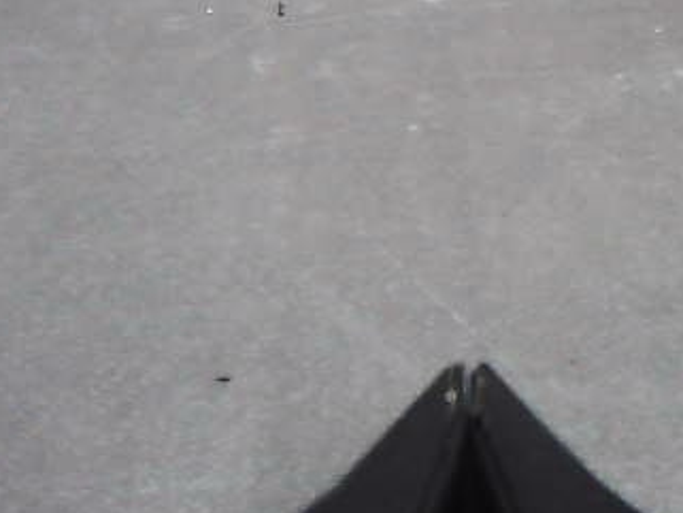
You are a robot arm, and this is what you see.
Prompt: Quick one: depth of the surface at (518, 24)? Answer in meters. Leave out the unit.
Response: 0.458

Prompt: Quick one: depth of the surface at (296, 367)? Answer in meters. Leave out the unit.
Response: 0.288

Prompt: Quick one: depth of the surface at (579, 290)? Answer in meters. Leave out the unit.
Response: 0.304

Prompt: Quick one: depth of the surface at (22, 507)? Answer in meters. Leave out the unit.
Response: 0.258

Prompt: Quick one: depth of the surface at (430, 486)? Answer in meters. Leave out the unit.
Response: 0.097

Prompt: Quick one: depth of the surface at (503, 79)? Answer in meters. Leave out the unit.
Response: 0.416

